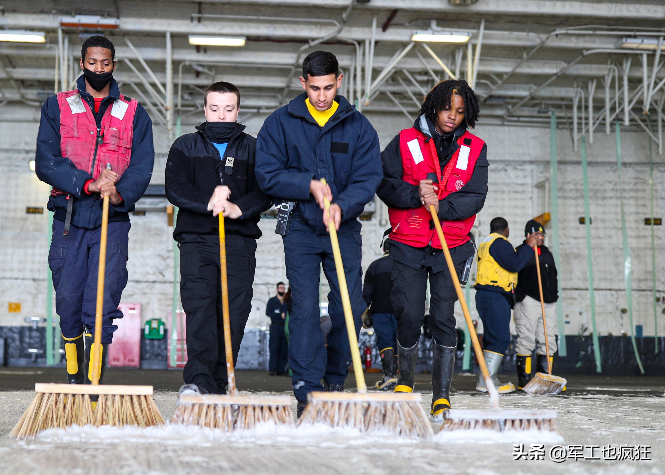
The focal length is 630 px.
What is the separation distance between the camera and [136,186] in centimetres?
300

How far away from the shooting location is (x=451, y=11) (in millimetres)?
8656

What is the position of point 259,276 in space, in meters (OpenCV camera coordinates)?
(-1.40, 0.75, 12.17)

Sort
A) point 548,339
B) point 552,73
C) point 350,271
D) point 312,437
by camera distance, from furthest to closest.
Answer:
point 552,73 → point 548,339 → point 350,271 → point 312,437

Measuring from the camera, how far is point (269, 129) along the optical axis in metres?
2.99

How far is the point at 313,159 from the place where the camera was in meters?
2.95

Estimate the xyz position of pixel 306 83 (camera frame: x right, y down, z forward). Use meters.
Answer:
(-0.12, -0.72, 2.97)

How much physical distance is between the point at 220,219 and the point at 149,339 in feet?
31.7

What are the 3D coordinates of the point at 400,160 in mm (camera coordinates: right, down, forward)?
(360, -411, 3379)

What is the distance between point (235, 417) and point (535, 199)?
1151 centimetres

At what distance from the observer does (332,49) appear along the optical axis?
10289mm

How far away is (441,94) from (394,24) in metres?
7.04

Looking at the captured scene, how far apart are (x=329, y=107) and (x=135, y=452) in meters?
1.79

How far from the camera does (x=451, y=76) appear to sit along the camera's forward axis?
780cm

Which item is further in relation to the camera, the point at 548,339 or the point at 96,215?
the point at 548,339

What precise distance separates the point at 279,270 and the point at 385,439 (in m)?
10.2

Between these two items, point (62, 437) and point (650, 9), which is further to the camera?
point (650, 9)

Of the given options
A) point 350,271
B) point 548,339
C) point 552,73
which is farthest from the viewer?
point 552,73

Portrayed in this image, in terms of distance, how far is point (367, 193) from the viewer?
292cm

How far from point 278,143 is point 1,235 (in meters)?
10.7

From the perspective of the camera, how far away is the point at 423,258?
3164 millimetres

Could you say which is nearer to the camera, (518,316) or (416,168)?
(416,168)

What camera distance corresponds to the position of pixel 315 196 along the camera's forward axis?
277 centimetres
